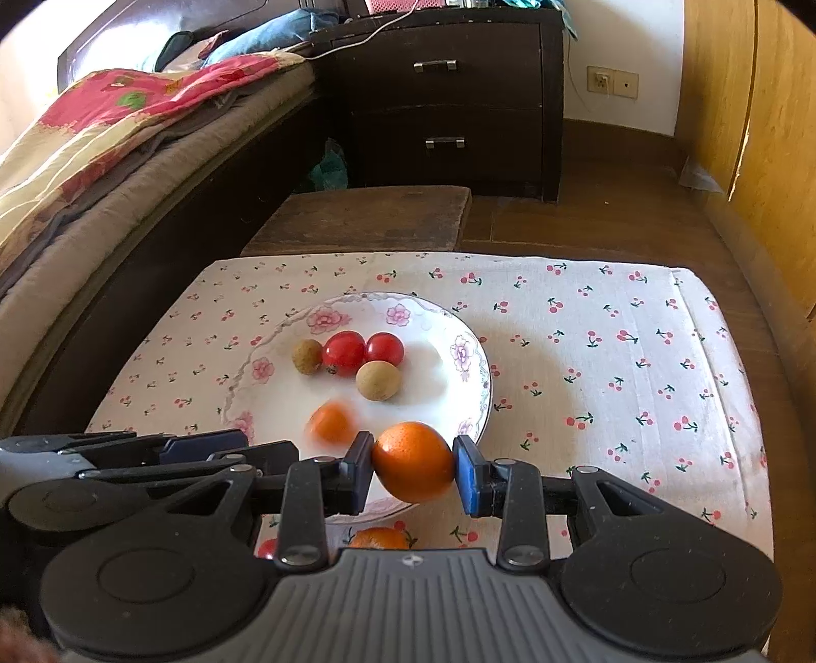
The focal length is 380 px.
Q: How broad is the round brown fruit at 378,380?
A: Close to 31mm.
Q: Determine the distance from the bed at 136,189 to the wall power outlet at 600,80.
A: Around 1248mm.
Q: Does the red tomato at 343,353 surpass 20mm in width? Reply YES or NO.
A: YES.
